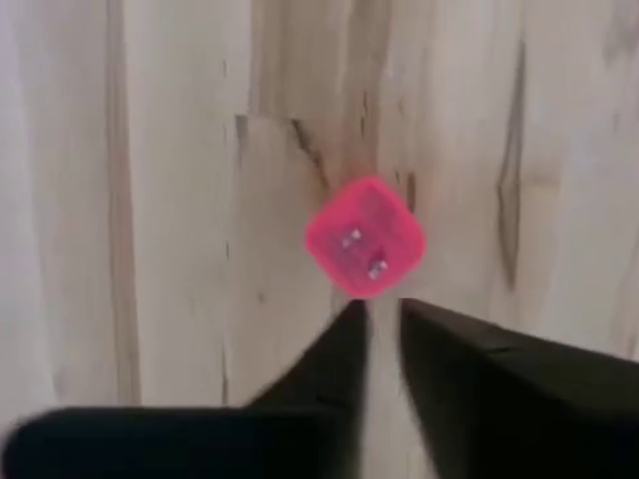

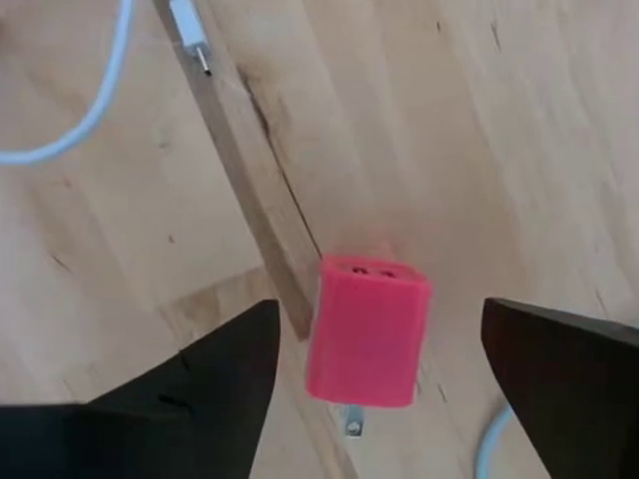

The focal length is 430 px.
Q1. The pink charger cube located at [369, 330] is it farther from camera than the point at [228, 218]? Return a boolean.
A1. false

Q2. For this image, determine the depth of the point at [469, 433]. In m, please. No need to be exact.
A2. 0.16

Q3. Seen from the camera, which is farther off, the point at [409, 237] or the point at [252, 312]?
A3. point at [409, 237]

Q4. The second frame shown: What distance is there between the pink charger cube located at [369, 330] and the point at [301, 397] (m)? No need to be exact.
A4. 0.05

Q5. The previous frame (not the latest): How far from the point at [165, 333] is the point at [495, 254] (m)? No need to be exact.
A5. 0.13

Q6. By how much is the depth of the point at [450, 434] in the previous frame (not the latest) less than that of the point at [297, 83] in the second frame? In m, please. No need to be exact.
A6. 0.08

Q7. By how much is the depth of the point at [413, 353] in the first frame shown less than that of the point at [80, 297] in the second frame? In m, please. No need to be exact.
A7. 0.06

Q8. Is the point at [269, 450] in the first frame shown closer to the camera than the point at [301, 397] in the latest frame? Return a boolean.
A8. true

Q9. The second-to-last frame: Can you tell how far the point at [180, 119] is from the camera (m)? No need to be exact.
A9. 0.16

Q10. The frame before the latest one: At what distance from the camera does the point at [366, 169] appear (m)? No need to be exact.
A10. 0.16

